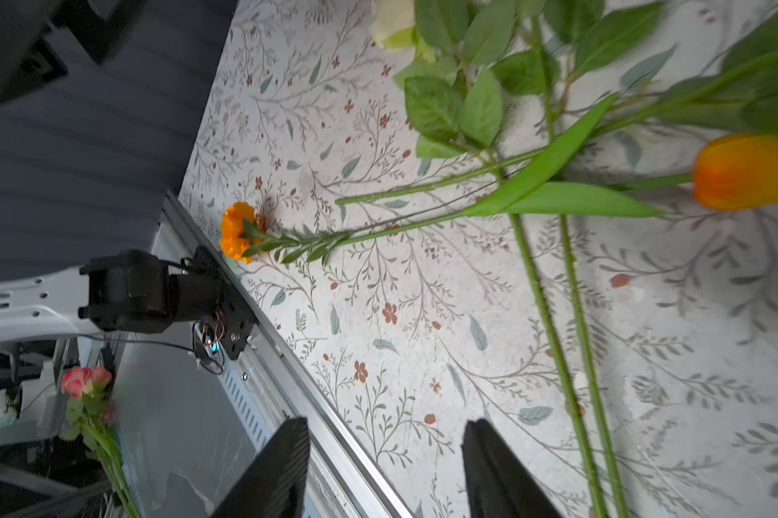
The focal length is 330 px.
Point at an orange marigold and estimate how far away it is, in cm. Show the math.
Location: (234, 243)
Endpoints: (229, 257), (250, 206)
Size in the image = sqrt((250 - 229)^2 + (257 - 206)^2) = 55 px
Real size ≈ 6.4 cm
Depth = focal length * real size / size in the image = 330 * 6.4 / 55 = 38.4 cm
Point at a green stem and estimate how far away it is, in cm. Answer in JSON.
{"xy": [564, 222], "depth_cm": 21.1}
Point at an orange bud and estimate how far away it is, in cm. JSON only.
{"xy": [752, 170], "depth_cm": 14.8}
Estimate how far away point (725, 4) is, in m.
0.18
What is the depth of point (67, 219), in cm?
58.5
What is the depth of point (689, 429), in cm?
17.6
